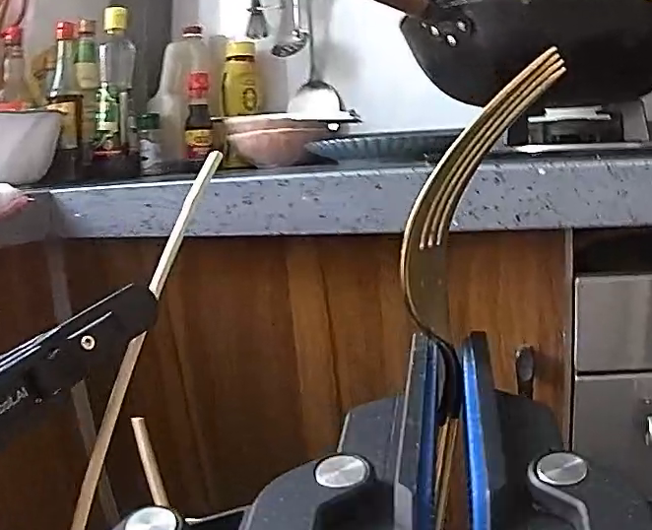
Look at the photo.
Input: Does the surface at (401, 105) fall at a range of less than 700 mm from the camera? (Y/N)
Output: N.
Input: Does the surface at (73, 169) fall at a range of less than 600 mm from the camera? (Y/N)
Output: N.
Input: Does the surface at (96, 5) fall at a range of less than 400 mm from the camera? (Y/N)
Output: N.
